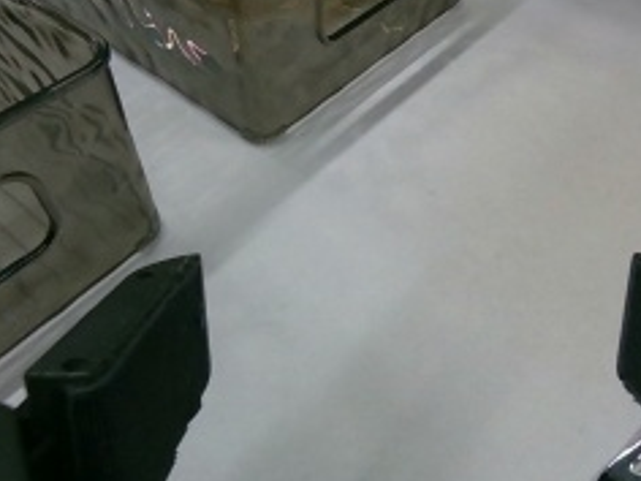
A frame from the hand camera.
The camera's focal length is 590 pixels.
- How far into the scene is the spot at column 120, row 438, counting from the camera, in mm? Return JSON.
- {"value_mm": 68}
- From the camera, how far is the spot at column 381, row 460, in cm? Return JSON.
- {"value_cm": 16.7}
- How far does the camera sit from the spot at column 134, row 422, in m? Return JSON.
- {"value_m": 0.072}
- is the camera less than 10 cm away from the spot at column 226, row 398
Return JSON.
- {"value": false}
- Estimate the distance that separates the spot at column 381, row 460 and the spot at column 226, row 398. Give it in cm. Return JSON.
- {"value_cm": 5.0}
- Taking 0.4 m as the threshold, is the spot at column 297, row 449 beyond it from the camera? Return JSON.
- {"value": false}
